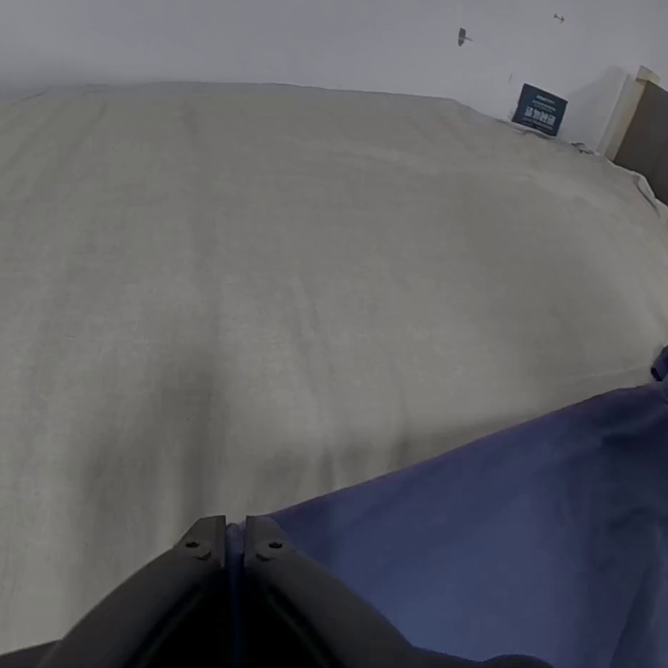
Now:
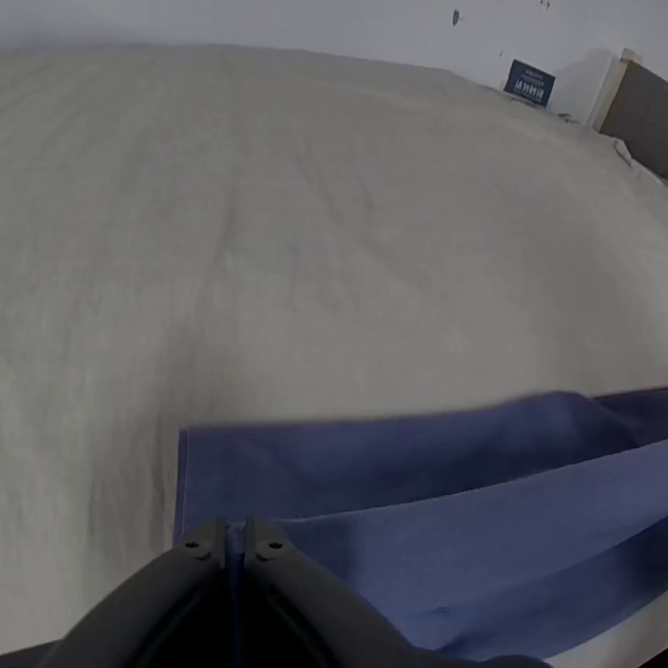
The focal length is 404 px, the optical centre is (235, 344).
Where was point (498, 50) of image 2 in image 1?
[508, 74]
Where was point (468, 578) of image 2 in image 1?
moved
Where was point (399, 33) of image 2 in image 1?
[398, 60]
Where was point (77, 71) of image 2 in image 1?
[5, 140]
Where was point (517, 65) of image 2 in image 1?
[527, 89]
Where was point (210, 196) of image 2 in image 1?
[158, 446]
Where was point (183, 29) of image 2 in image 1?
[142, 65]
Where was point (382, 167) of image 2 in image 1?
[415, 323]
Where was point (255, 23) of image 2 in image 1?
[227, 54]
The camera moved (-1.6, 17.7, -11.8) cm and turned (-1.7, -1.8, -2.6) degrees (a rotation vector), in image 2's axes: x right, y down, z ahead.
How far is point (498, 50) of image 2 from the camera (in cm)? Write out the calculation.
In image 1: (508, 74)
Lens distortion: too large to triangulate
Depth by eye ~ 77.3 cm
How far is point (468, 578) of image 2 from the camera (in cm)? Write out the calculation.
In image 1: it moved, so can't triangulate
Depth by eye ~ 11.2 cm
